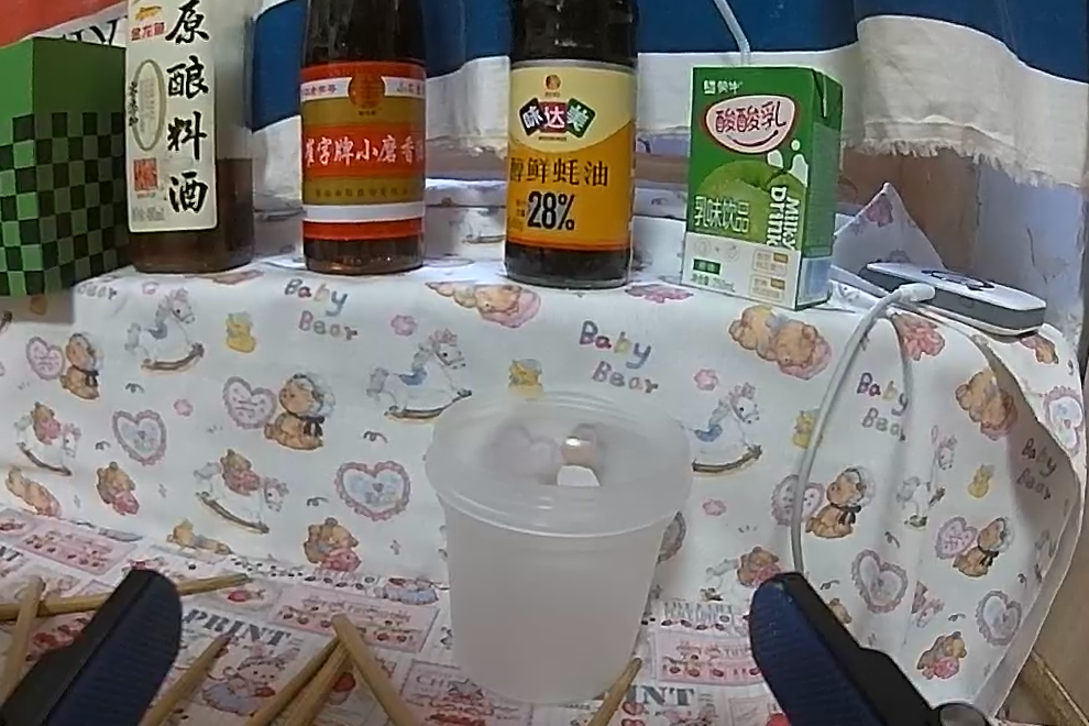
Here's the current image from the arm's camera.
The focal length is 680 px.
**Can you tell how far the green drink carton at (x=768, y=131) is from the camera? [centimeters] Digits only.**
26.1

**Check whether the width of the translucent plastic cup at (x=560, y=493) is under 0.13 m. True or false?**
True

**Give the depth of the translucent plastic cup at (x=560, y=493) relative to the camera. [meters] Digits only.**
0.205

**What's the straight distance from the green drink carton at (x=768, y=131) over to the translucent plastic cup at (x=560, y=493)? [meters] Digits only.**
0.186

